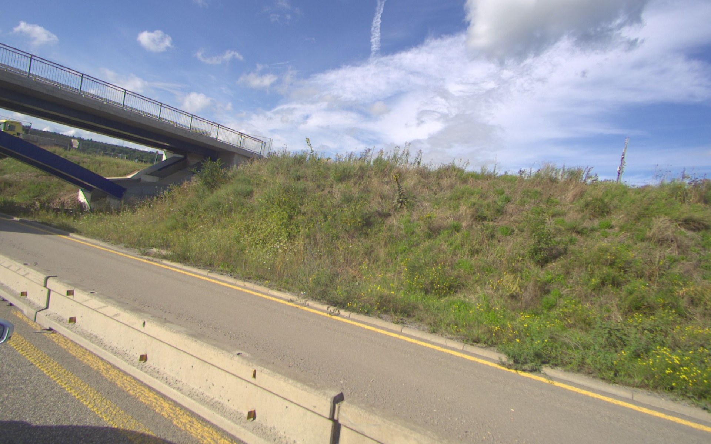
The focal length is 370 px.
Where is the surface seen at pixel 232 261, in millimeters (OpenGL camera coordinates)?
(-3430, -781, -10007)

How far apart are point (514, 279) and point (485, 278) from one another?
63 centimetres

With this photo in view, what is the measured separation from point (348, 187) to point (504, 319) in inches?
396

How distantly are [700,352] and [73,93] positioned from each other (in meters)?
29.5

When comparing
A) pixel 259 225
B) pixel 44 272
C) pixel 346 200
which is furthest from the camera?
pixel 346 200

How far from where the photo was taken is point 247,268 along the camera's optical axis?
9.04 m

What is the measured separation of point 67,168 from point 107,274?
22913 millimetres

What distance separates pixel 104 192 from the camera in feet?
93.2

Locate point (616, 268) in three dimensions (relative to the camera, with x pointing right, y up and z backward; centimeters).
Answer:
(591, -80, -833)

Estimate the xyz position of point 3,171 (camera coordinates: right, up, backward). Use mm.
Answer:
(-35520, 5856, -36686)

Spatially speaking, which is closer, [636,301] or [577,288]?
[636,301]

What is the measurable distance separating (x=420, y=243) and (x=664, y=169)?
27.1 ft

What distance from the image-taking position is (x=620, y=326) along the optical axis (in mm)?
5724

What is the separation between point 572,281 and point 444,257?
302 cm

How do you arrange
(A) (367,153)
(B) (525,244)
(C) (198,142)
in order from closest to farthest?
1. (B) (525,244)
2. (A) (367,153)
3. (C) (198,142)

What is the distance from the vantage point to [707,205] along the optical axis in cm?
1039

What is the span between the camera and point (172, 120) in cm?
2761

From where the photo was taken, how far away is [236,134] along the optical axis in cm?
3247

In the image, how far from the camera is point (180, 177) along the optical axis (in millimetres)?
31874

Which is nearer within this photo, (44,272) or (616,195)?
(44,272)

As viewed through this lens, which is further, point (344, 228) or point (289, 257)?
point (344, 228)

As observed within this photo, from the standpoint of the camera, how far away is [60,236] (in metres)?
12.2

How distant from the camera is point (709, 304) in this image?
7097mm
